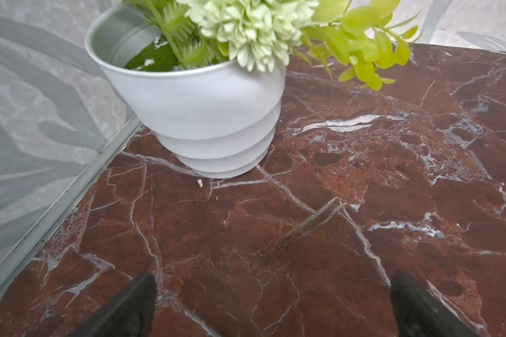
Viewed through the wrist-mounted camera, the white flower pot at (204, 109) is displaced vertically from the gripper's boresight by 2 in up.
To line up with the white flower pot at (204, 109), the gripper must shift left.
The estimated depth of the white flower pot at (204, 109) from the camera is 5 in.
